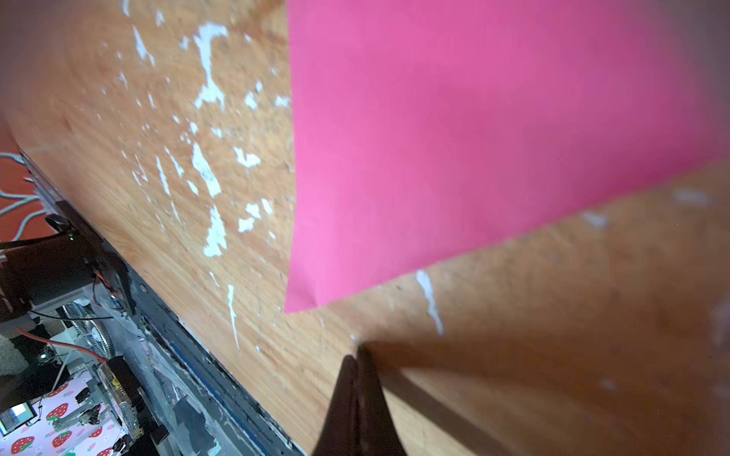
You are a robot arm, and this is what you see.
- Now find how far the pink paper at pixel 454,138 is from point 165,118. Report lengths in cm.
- 13 centimetres
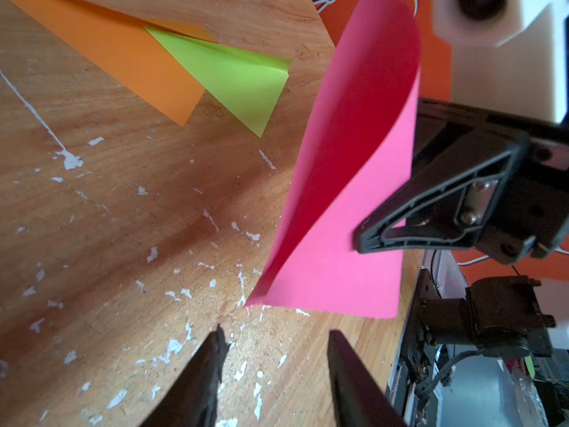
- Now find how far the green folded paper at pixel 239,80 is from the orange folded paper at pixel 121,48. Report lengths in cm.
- 13 centimetres
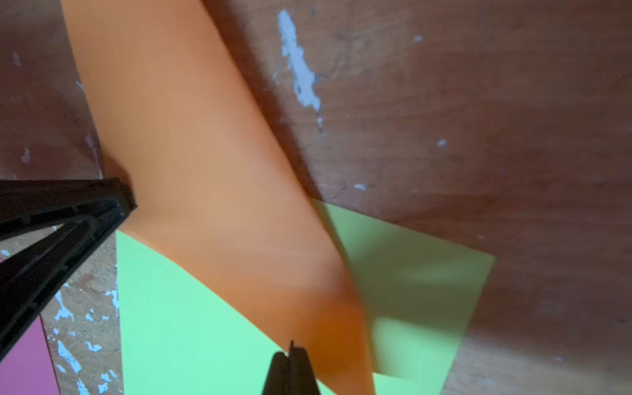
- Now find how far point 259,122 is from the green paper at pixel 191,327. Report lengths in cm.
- 10 centimetres
